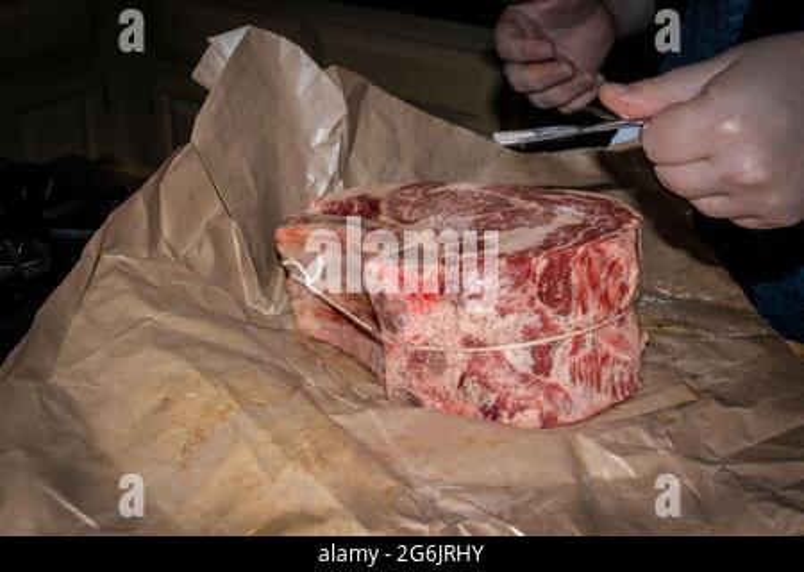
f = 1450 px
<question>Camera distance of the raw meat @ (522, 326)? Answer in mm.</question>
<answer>794</answer>
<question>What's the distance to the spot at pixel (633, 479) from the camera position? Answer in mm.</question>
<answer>754</answer>
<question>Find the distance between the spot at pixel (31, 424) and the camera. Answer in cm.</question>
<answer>75.4</answer>
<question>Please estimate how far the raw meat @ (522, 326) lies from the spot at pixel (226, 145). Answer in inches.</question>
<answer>8.6</answer>
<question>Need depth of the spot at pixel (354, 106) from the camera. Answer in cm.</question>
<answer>95.9</answer>
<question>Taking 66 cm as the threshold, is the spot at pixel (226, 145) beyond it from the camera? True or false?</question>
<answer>True.</answer>
